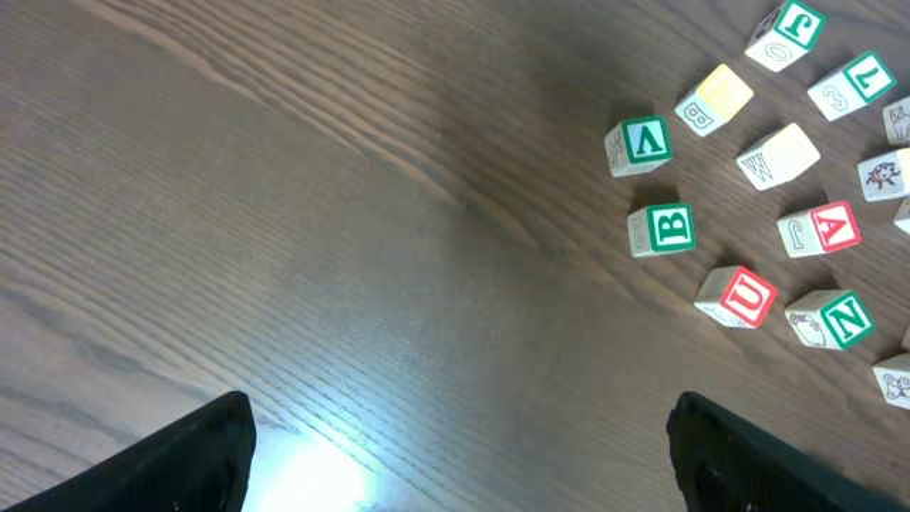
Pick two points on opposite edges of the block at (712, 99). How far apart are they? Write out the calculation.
Real span ≈ 3.1 cm
Edges: (698, 85), (731, 119)
Span in the image = √((731 - 698)² + (119 - 85)²) = 47 px
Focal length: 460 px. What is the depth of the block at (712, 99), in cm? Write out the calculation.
Distance = focal length × real span / span in the image = 460 × 3.1 / 47 = 30.3 cm
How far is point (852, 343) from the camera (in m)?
0.293
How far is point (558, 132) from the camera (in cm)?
33.0
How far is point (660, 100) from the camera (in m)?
0.337
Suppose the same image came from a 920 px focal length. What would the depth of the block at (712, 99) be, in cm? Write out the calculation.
Distance = focal length × real span / span in the image = 920 × 3.1 / 47 = 60.7 cm
